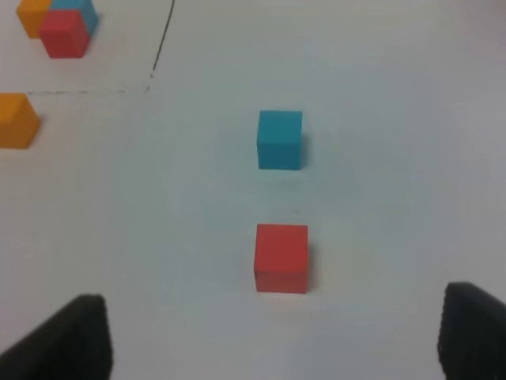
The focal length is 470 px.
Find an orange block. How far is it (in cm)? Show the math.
Location: (20, 122)
Edges: (20, 93), (20, 148)
Size in the image = 148 − 93 = 55 px
Real size ≈ 5.4 cm
Distance = focal length × real size ÷ size in the image = 470 × 5.4 ÷ 55 = 46.1 cm
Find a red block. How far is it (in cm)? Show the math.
Location: (281, 251)
Edges: (280, 292), (282, 225)
Size in the image = √((282 − 280)² + (292 − 225)²) = 67 px
Real size ≈ 5.3 cm
Distance = focal length × real size ÷ size in the image = 470 × 5.3 ÷ 67 = 37.2 cm
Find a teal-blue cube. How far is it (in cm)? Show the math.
Location: (280, 127)
Edges: (279, 168), (280, 111)
Size in the image = √((280 − 279)² + (168 − 111)²) = 57 px
Real size ≈ 5.4 cm
Distance = focal length × real size ÷ size in the image = 470 × 5.4 ÷ 57 = 44.5 cm
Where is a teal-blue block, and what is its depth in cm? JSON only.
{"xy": [92, 20], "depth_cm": 59.8}
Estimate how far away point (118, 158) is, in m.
0.48
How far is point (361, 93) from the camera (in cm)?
52.1
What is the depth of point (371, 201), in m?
0.43
